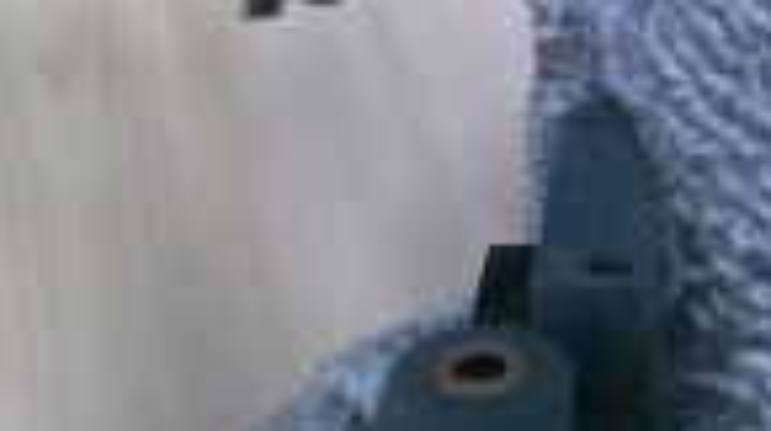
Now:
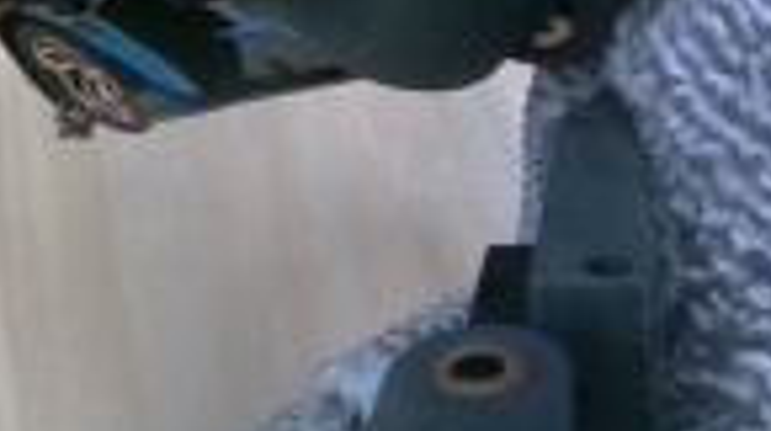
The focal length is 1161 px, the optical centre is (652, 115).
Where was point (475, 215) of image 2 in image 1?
hidden
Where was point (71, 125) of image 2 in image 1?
moved
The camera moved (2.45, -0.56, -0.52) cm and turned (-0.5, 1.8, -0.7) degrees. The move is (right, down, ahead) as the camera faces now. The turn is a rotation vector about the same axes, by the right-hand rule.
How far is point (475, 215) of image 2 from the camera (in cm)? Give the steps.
Same point in image 1: hidden, so can't triangulate
Depth by eye: about 23.7 cm
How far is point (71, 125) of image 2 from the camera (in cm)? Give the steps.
Same point in image 1: it moved, so can't triangulate
Depth by eye: about 16.7 cm
